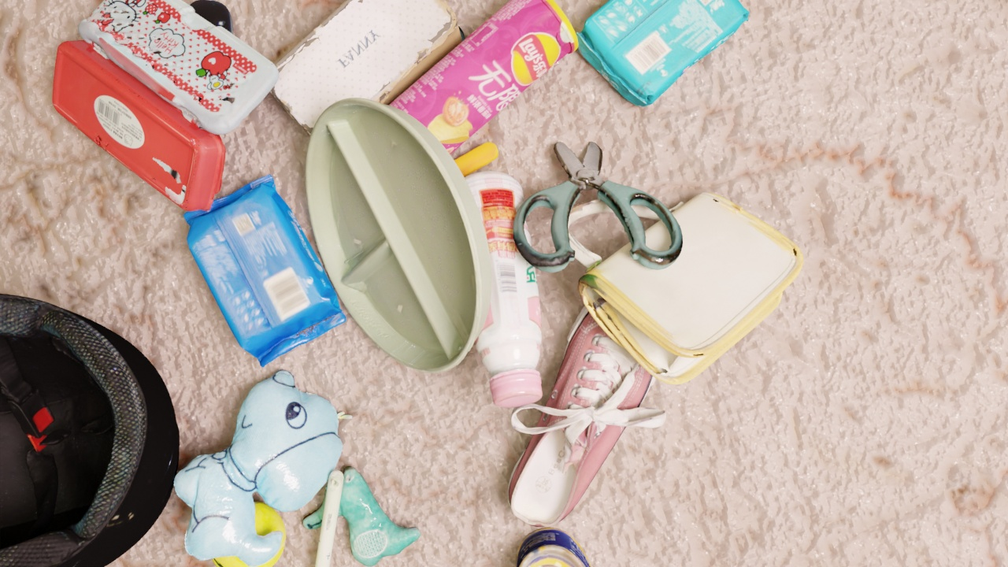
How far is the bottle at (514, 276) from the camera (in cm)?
60.5
